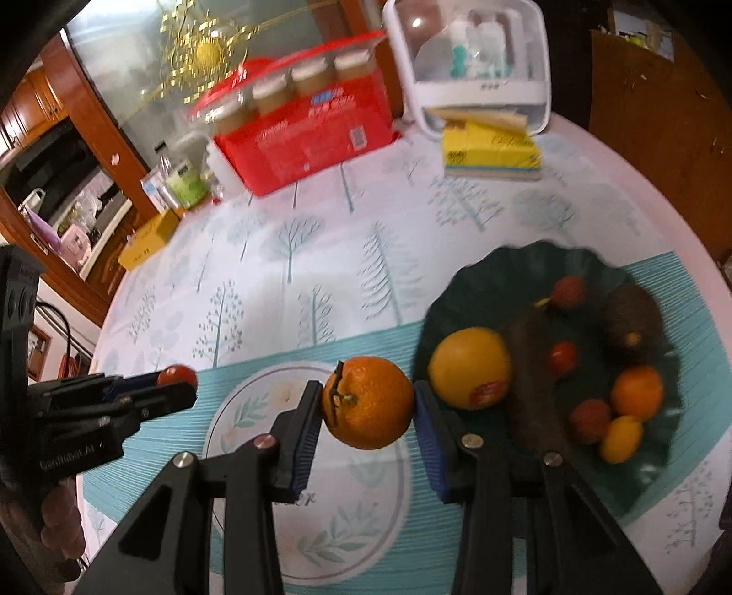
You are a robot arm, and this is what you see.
Which lies at the greater depth: the point at <544, 254> or the mandarin at <368, 403>? Not visible? Then just say 'n/a'.
That would be the point at <544, 254>.
